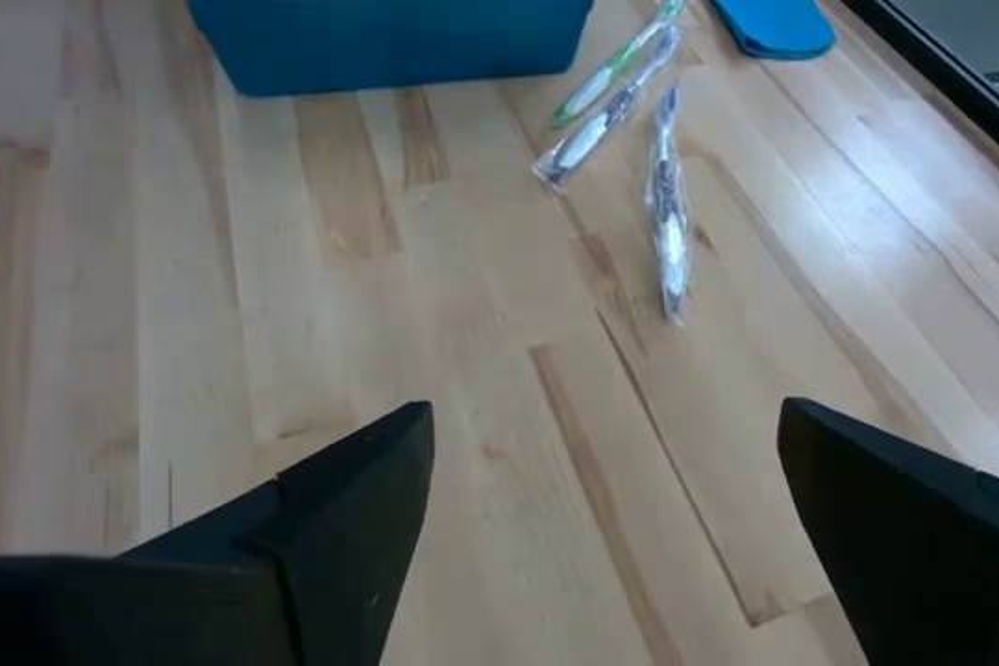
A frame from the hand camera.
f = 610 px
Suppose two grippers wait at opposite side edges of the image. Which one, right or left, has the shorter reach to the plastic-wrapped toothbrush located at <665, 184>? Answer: right
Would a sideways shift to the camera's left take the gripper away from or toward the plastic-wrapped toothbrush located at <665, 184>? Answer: away from
